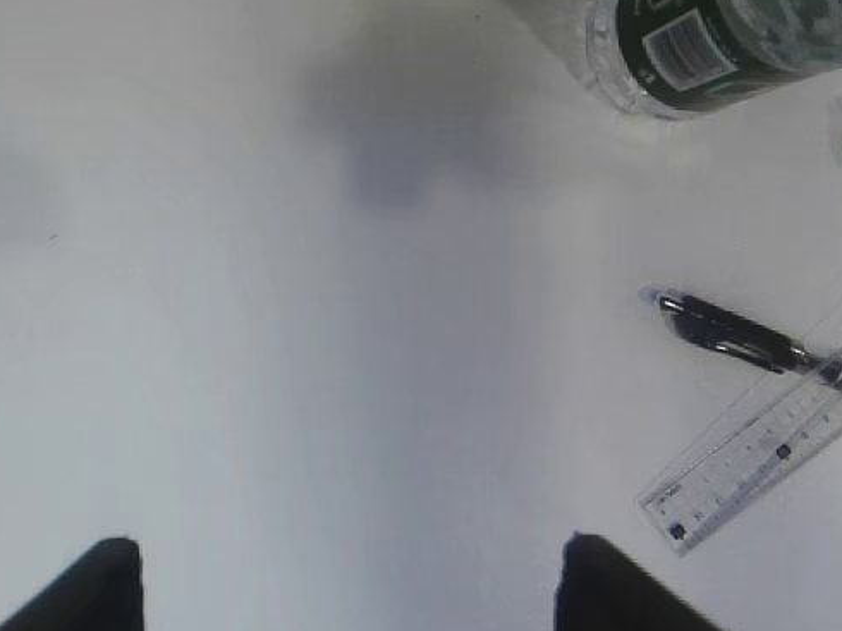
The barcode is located 20.6 centimetres from the end effector's fingertips.
